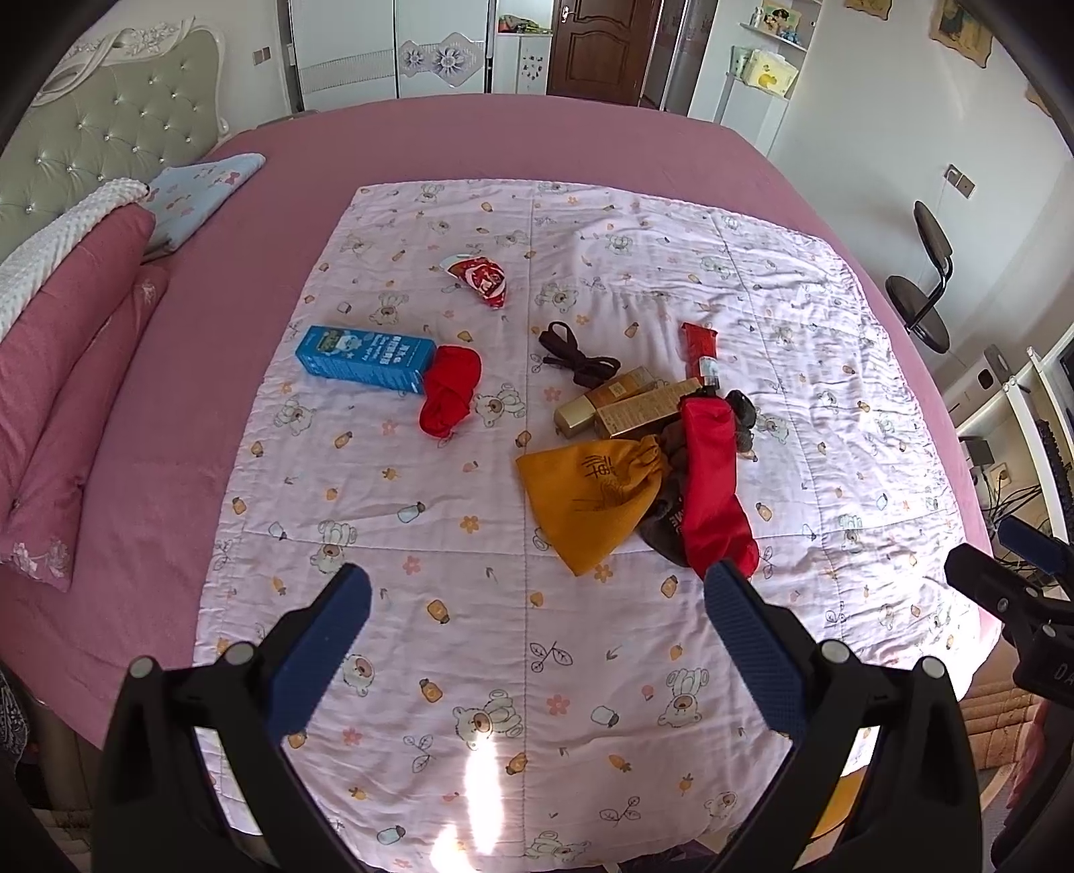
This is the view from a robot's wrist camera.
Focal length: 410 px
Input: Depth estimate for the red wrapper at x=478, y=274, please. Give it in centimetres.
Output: approx. 51.1 centimetres
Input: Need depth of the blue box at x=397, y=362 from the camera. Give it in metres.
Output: approx. 0.415 metres
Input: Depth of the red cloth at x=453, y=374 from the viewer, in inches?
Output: approx. 16.3 inches
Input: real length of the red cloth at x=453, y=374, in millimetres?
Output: approx. 101 millimetres
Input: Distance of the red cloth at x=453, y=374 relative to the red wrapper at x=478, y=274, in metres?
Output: approx. 0.185 metres
